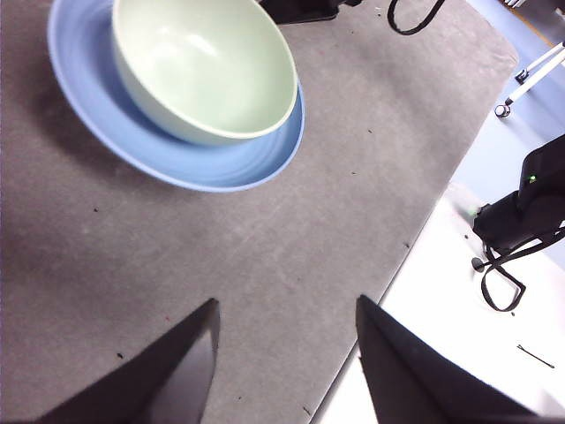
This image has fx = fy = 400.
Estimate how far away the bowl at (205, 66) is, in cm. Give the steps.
Real span ~ 15.3 cm
Edge pixels: (118, 72), (296, 72)
Span in the image = 296 - 118 = 178 px
Depth = focal length * real span / span in the image = 400 * 15.3 / 178 = 34.4 cm
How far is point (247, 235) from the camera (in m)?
0.390
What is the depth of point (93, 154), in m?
0.361
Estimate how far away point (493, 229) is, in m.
0.512
